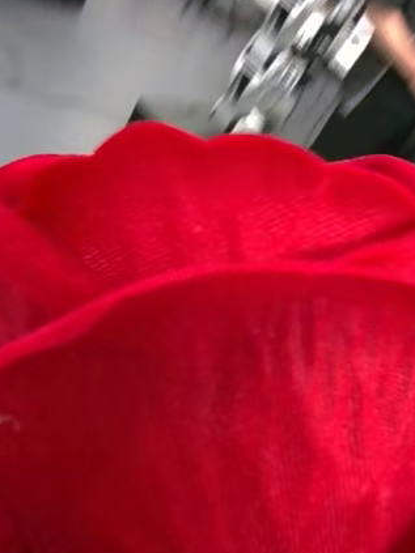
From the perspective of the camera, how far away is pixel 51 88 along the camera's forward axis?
239.8 cm

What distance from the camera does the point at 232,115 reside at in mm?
2452

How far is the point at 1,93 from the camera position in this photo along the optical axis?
2173 millimetres

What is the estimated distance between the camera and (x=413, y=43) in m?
1.505

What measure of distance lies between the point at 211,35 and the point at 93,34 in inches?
56.88

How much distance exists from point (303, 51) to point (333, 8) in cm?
20.4

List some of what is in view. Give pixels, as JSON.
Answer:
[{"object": "bloom", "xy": [215, 411]}]

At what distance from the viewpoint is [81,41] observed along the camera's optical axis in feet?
9.549

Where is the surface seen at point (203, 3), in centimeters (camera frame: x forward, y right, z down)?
(468.3, -3.4, -250.4)

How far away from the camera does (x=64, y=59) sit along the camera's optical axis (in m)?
2.652

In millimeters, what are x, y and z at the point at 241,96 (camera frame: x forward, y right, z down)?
(2383, 159, -841)

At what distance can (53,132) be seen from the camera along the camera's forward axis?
2.153m

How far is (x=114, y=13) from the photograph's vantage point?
345.8cm
